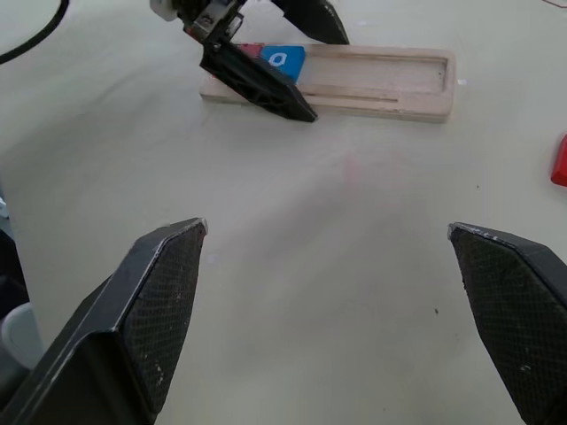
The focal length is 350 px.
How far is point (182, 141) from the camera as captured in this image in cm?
22.6

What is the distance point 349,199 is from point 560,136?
0.396 feet

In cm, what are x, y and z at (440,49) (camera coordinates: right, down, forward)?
(10.9, -10.9, 23.1)

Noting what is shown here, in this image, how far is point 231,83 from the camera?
0.224 meters

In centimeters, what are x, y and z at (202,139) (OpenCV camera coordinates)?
(-4.9, -4.7, 22.4)

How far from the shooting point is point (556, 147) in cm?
18.5

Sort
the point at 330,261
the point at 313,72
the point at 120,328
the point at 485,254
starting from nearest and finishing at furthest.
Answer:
the point at 120,328
the point at 485,254
the point at 330,261
the point at 313,72

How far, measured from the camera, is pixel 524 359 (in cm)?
6.9

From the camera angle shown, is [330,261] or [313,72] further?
[313,72]

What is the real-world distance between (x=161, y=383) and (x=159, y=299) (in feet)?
0.055

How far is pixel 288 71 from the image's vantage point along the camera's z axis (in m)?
0.236

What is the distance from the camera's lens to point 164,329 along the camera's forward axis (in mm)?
70

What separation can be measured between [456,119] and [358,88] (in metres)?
0.063

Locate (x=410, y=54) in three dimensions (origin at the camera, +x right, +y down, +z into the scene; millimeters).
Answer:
(89, -107, 234)

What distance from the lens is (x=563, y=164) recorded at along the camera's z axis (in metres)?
0.173

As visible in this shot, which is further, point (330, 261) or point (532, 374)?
point (330, 261)

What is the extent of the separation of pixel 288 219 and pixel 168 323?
0.384ft

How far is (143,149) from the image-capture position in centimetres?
22.7

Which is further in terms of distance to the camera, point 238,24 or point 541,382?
point 238,24

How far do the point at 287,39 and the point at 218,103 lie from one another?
7.8cm

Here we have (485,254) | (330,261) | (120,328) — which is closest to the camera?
(120,328)

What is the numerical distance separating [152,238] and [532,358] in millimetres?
82

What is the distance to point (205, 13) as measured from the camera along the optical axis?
20.8 centimetres
